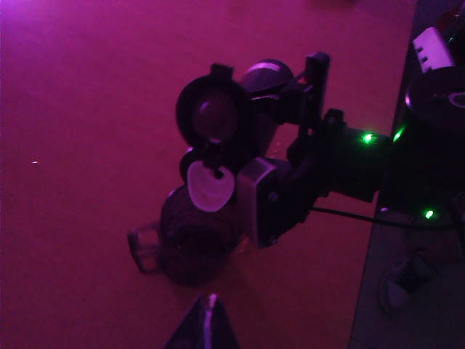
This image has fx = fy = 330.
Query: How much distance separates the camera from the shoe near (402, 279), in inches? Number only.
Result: 47.1
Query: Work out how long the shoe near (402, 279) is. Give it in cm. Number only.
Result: 21.9
